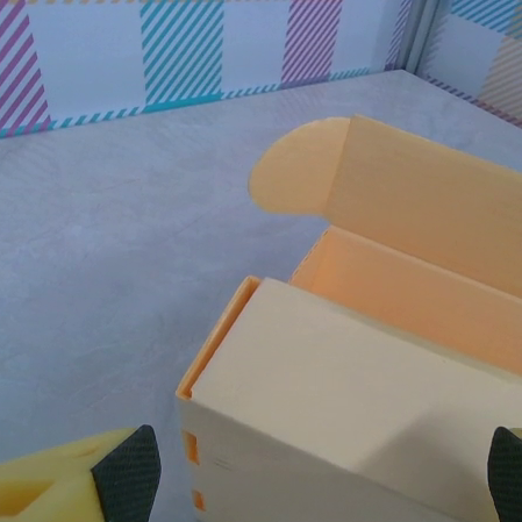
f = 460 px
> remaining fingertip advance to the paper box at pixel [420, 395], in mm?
about 15 millimetres
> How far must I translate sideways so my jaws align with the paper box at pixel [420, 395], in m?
right 0.022 metres
